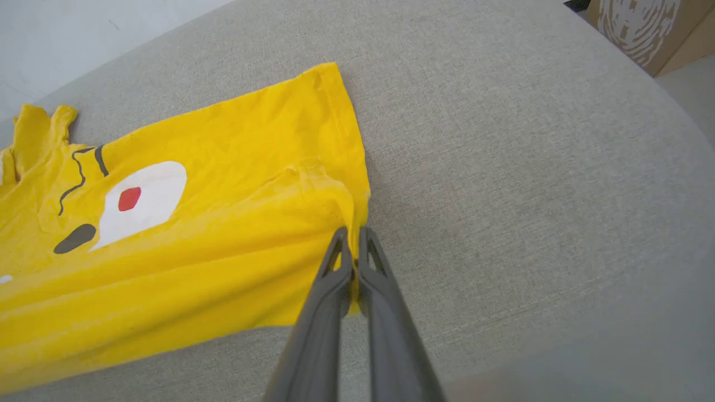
From where the picture was taken, the point at (179, 24) is about 51.0 centimetres away.
The range from the camera to the point at (308, 22) is 29.0 centimetres.
The camera's distance to the point at (590, 105) comes out to 19.2 centimetres.
